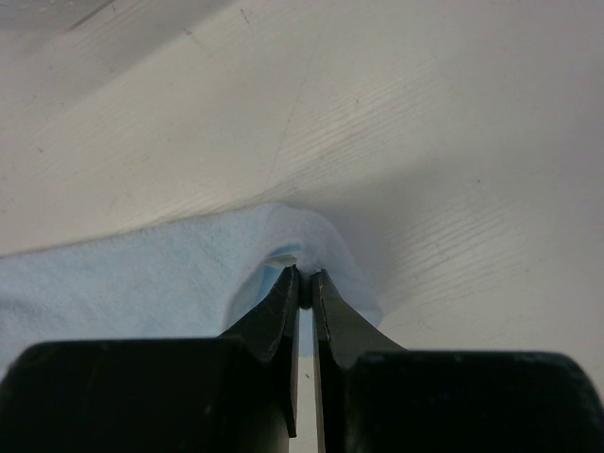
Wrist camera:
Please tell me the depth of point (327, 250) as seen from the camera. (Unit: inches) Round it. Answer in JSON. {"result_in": 10}
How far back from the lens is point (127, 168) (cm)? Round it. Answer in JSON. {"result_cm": 28}
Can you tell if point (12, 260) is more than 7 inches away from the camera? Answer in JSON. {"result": true}
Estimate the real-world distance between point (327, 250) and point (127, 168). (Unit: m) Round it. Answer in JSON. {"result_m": 0.17}
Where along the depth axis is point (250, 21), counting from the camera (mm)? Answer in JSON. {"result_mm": 252}
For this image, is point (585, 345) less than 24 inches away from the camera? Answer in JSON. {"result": true}
